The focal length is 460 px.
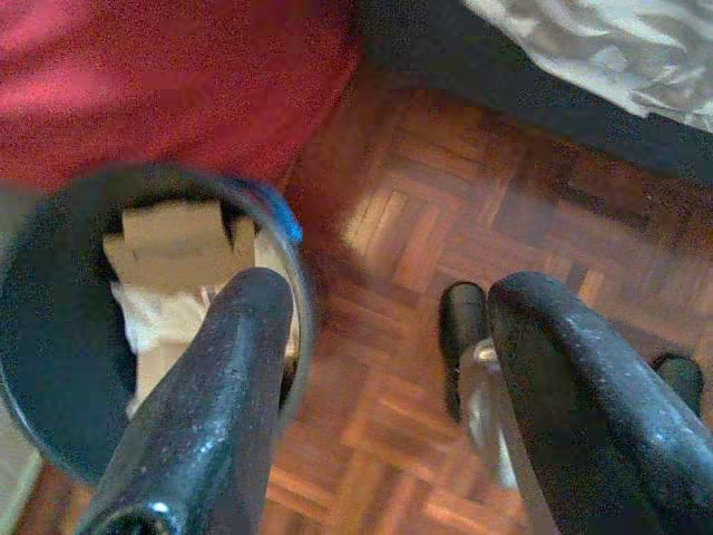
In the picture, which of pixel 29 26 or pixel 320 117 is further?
pixel 320 117

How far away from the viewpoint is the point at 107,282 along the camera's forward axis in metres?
0.49

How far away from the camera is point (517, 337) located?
9.0 cm

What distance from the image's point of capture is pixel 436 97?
64.0 centimetres

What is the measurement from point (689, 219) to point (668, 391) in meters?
0.69

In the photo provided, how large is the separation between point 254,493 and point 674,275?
707mm

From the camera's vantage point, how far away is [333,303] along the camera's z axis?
65.8 cm

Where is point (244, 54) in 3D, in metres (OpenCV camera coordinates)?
(-0.101, -0.194, 0.405)

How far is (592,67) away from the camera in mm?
413

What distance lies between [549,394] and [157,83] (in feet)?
1.25

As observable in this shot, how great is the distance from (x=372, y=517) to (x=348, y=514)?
3.6 centimetres

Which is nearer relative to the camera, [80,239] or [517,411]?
[517,411]

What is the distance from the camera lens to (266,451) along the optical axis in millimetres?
75

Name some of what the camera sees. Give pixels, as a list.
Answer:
- dark bin (57, 368)

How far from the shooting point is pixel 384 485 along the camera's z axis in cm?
65.3

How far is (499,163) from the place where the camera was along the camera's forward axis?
0.63m

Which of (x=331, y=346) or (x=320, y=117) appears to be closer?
(x=320, y=117)

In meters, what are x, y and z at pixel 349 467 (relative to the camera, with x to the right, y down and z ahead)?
(-0.009, 0.294, 0.658)
